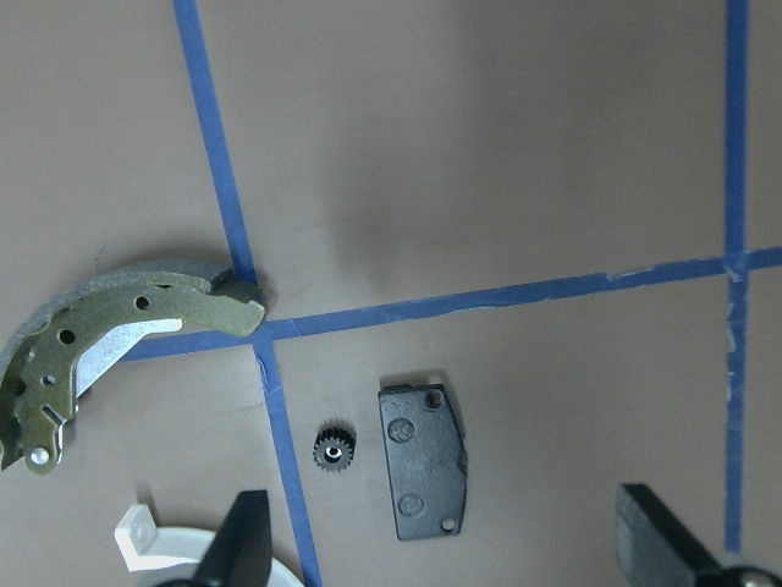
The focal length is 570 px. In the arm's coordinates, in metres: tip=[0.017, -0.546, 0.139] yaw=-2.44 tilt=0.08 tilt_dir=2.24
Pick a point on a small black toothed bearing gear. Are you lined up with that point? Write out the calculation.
Small black toothed bearing gear: pixel (335, 443)
Spot straight below the gripper: (420, 357)
Error right in the image ≈ -0.044 m
Error up in the image ≈ -0.043 m
Image right, in the arm's axes = (cos(yaw), sin(yaw)) = (cos(-2.44), sin(-2.44)) = (-0.764, -0.645)
Image up, in the arm's axes = (-sin(yaw), cos(yaw)) = (0.645, -0.764)
Move = error right × image right + error up × image up = -0.044 × (-0.764, -0.645) + (-0.043) × (0.645, -0.764) = (0.006, 0.061) m
Target = tip + move = (0.017, -0.546) + (0.006, 0.061) = (0.023, -0.485) m
Length of the move = √(0.006² + 0.061²) = 0.061 m
Lined up (within 0.02 m)? 0.061 ≥ 0.02, so no
